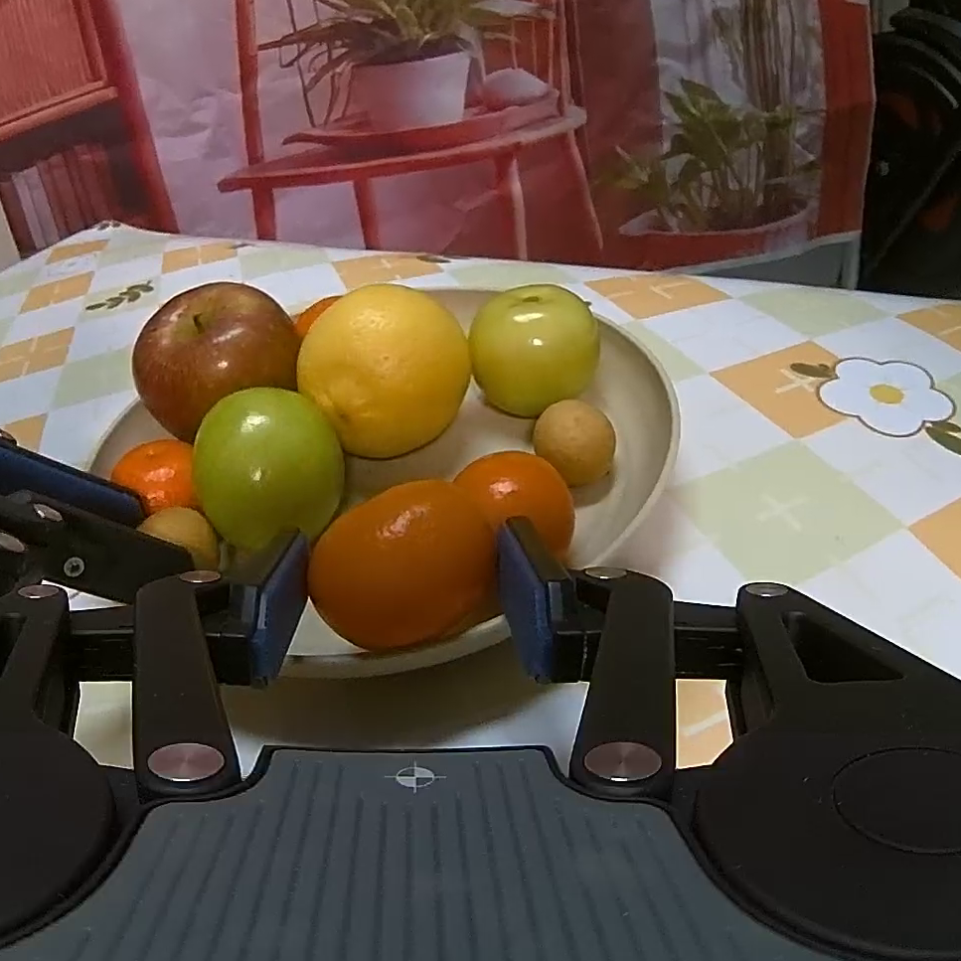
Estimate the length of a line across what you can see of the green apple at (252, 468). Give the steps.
Physical span ≈ 4.4 cm
Opposite edges: (194, 479), (342, 452)
Span in pixels = √((342 − 194)² + (479 − 452)²) = 150 px
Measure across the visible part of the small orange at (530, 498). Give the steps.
Physical span ≈ 3.2 cm
Opposite edges: (462, 470), (575, 518)
Span in pixels = √((575 − 462)² + (518 − 470)²) = 123 px
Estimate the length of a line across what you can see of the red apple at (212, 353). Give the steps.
Physical span ≈ 6.0 cm
Opposite edges: (137, 392), (288, 315)
Span in pixels = √((288 − 137)² + (392 − 315)²) = 169 px
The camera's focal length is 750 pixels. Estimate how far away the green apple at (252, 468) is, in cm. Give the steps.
Distance from the camera = focal length × physical span ÷ span in pixels = 750 × 4.4 ÷ 150 = 22.0 cm
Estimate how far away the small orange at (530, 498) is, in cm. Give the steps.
Distance from the camera = focal length × physical span ÷ span in pixels = 750 × 3.2 ÷ 123 = 19.5 cm
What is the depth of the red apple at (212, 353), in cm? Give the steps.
Distance from the camera = focal length × physical span ÷ span in pixels = 750 × 6.0 ÷ 169 = 26.6 cm
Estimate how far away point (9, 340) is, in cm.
43.8
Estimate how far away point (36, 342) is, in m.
0.425
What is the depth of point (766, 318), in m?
0.309
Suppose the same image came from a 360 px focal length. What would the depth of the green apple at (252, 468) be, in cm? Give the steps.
Distance from the camera = focal length × physical span ÷ span in pixels = 360 × 4.4 ÷ 150 = 10.6 cm
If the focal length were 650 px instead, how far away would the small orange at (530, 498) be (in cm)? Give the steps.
Distance from the camera = focal length × physical span ÷ span in pixels = 650 × 3.2 ÷ 123 = 16.9 cm
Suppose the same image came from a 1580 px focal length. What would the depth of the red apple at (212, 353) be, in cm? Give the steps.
Distance from the camera = focal length × physical span ÷ span in pixels = 1580 × 6.0 ÷ 169 = 56.1 cm
